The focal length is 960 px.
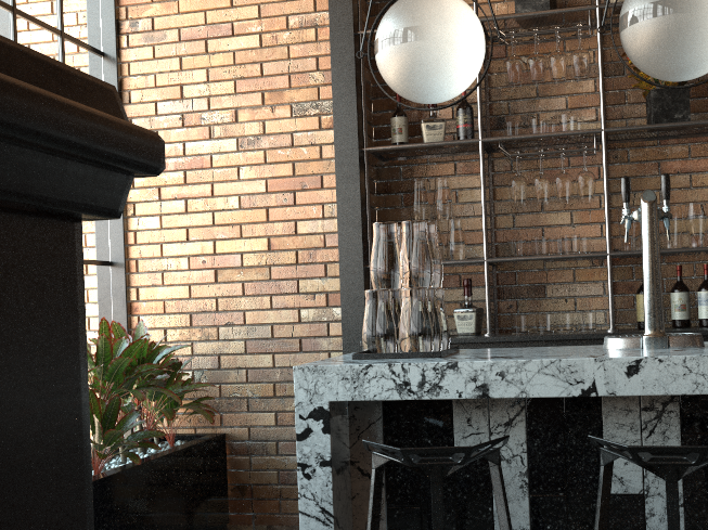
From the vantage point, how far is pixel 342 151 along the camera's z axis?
15.3 ft

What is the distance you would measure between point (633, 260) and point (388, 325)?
7.34 feet

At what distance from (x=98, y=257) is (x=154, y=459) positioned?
1260mm

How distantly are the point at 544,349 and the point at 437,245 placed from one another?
1.56 ft

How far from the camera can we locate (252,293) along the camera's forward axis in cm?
478

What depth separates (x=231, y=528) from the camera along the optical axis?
184 inches

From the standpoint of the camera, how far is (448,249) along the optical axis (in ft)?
15.4

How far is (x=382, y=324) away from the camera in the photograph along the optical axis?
2.89m

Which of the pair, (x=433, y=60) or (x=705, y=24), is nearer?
(x=705, y=24)

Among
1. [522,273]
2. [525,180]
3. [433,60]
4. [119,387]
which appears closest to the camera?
[433,60]

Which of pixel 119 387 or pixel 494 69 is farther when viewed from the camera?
pixel 494 69

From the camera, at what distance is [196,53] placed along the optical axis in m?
4.89

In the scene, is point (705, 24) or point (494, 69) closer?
point (705, 24)

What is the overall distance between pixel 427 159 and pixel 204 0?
4.53ft

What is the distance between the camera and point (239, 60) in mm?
4838

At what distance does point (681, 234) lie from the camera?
4442mm

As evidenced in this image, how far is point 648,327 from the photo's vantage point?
279cm

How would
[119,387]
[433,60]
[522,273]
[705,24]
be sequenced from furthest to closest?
[522,273] > [119,387] > [433,60] > [705,24]

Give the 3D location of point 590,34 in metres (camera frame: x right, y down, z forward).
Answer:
(1.14, -1.11, 4.68)

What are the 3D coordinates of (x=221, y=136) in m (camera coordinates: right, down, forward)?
(-0.66, -0.64, 4.84)

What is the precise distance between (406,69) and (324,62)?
1.93 meters

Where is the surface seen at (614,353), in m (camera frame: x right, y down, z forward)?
(0.72, 0.25, 2.64)

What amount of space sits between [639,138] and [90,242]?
274 cm
